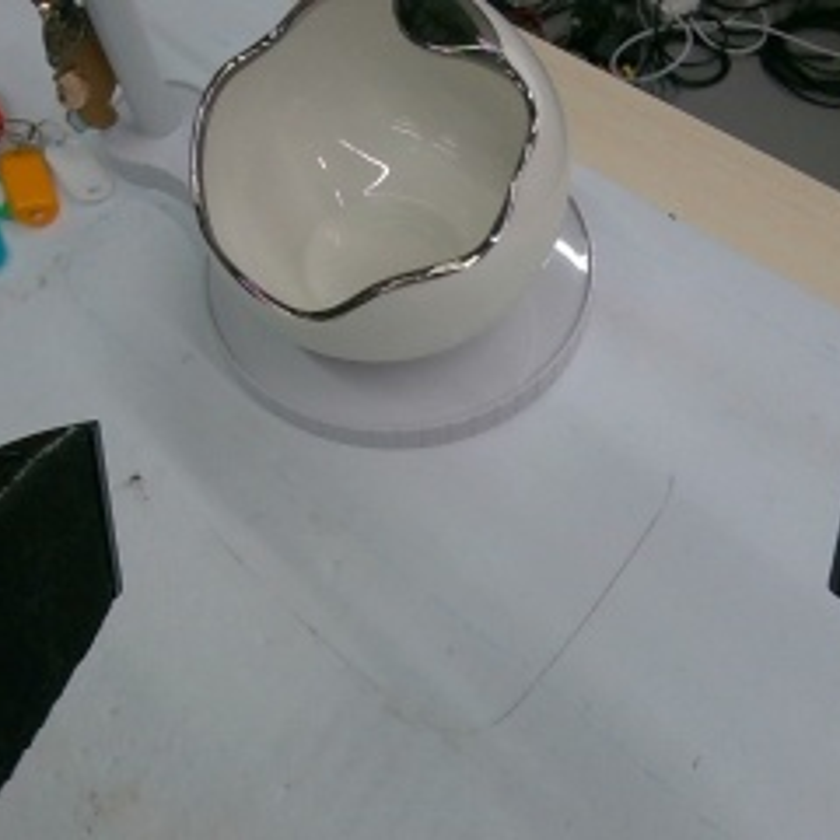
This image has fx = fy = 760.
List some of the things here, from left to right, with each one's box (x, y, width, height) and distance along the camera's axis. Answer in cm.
white ceramic bowl: [192, 0, 378, 360]; 32.1 cm
clear round plastic base: [206, 203, 386, 245]; 29.7 cm

